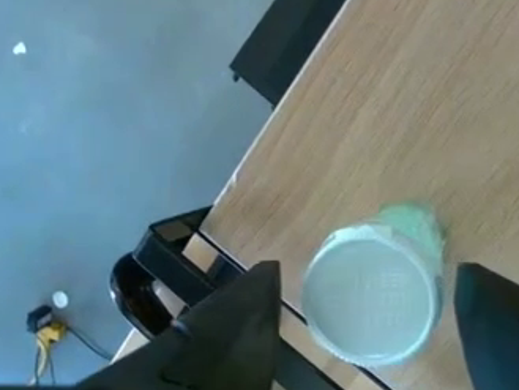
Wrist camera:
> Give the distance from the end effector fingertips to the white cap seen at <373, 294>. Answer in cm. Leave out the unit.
1.4
